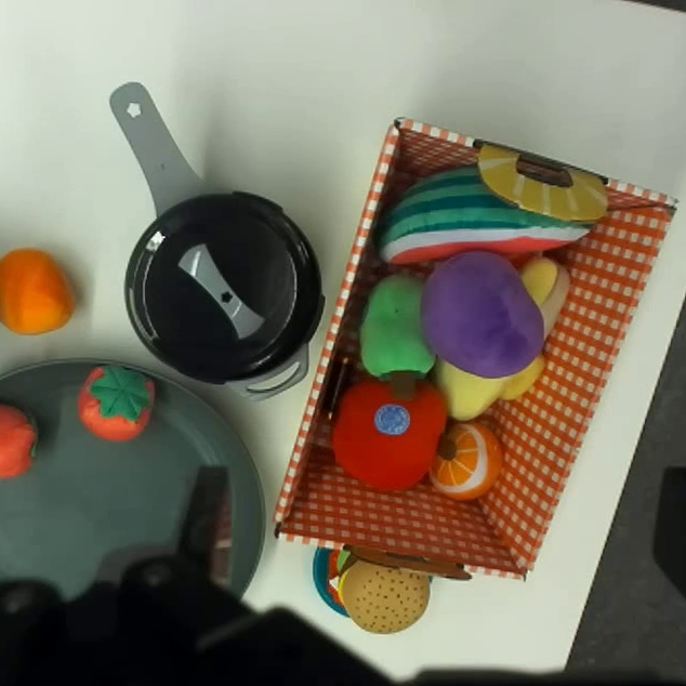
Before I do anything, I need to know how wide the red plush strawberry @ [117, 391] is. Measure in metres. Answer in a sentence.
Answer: The red plush strawberry @ [117, 391] is approximately 0.048 m in width.
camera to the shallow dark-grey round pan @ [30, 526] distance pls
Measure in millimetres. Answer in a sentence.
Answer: In camera coordinates, the shallow dark-grey round pan @ [30, 526] has a depth of 597 mm.
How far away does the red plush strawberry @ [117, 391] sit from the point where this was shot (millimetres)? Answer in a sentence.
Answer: From the viewpoint of this photo, the red plush strawberry @ [117, 391] is 524 mm away.
